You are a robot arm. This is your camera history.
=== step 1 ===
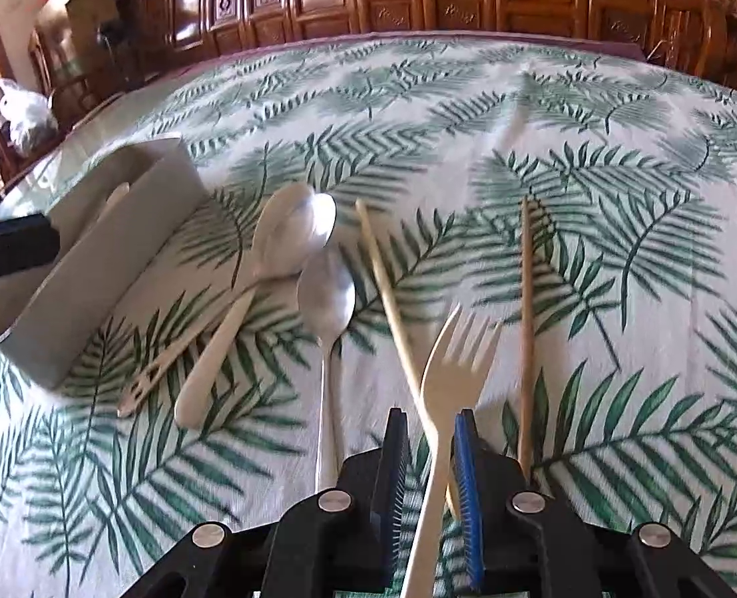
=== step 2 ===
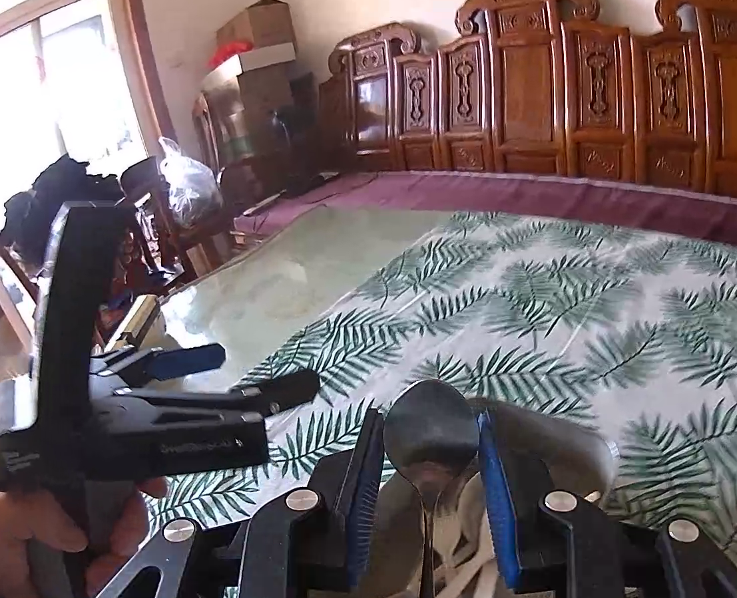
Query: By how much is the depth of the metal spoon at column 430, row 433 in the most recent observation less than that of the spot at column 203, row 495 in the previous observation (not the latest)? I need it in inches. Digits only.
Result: 1.3
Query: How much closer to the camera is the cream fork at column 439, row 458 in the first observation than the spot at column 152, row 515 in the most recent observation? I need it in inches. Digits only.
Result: 6.9
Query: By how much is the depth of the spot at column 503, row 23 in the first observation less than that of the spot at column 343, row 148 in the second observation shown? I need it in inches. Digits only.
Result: 34.6
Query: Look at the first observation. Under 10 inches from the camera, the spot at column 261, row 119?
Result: no
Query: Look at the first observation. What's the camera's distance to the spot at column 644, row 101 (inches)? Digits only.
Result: 12.7
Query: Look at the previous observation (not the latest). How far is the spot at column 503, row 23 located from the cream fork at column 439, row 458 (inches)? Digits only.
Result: 48.1
